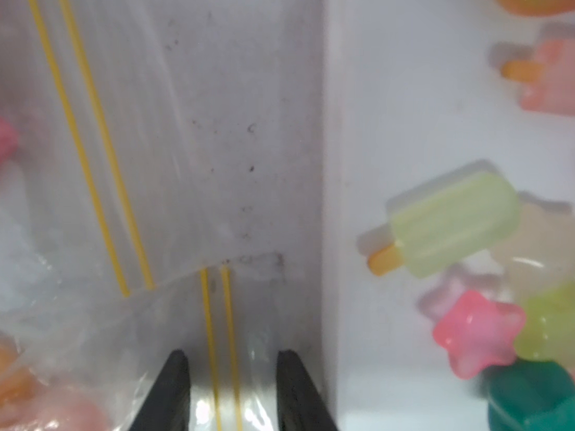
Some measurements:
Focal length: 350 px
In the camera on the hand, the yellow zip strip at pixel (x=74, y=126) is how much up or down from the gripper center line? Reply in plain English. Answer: In the end effector frame, the vertical misalignment between the approach axis and the yellow zip strip at pixel (x=74, y=126) is 2.4 in up.
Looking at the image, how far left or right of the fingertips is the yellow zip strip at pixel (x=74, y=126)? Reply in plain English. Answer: Laterally, the yellow zip strip at pixel (x=74, y=126) lies away from the gripper tips by 1.4 in left.
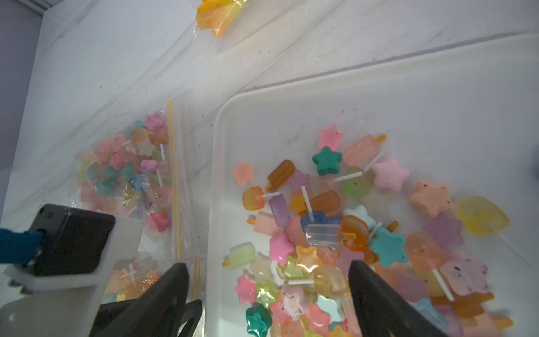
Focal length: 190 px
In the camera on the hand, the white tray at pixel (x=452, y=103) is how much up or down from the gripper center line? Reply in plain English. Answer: In the end effector frame, the vertical misalignment between the approach axis and the white tray at pixel (x=452, y=103) is 2.5 in up.
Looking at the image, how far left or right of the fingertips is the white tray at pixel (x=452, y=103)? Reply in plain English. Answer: Laterally, the white tray at pixel (x=452, y=103) lies away from the gripper tips by 5.4 in right.
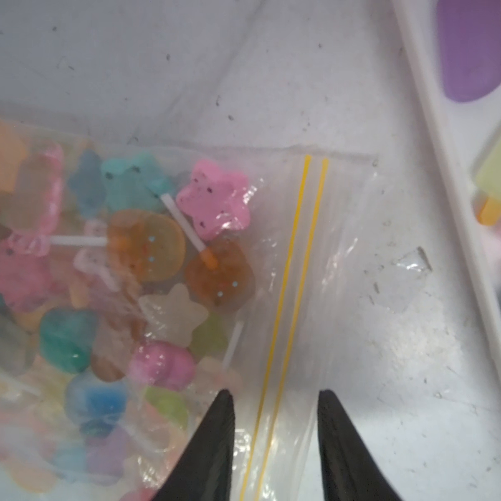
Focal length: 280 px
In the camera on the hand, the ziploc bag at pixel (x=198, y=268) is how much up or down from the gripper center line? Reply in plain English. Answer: In the end effector frame, the vertical misalignment between the approach axis and the ziploc bag at pixel (x=198, y=268) is 1.6 in up.
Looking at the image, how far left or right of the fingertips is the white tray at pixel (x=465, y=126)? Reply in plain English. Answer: Laterally, the white tray at pixel (x=465, y=126) lies away from the gripper tips by 2.1 in right.
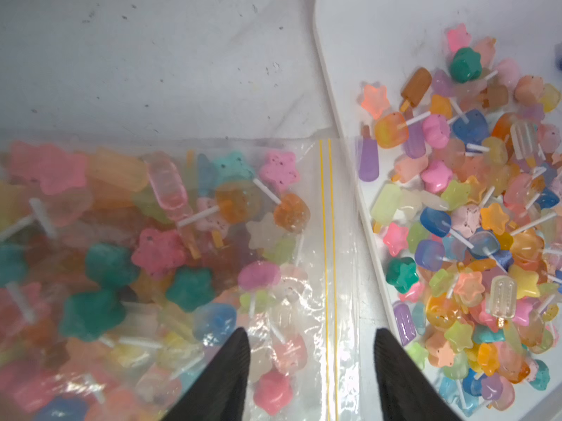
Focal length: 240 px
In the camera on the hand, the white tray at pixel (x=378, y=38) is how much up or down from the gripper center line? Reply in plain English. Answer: In the end effector frame, the vertical misalignment between the approach axis and the white tray at pixel (x=378, y=38) is 4.4 in up.
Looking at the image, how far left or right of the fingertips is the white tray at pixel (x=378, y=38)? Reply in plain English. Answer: Laterally, the white tray at pixel (x=378, y=38) lies away from the gripper tips by 1.7 in right.
